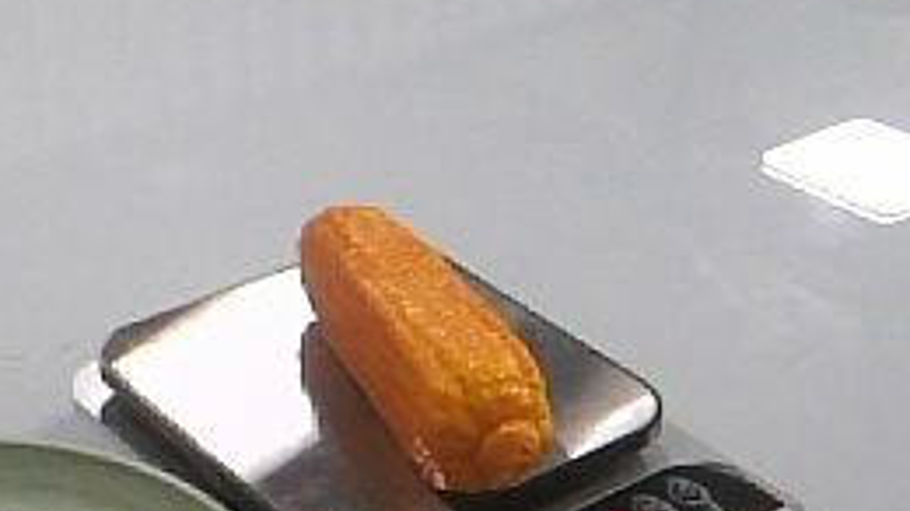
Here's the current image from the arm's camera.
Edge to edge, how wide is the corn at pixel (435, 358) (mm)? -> roughly 44 millimetres
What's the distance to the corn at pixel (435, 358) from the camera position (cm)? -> roughly 47.9 centimetres
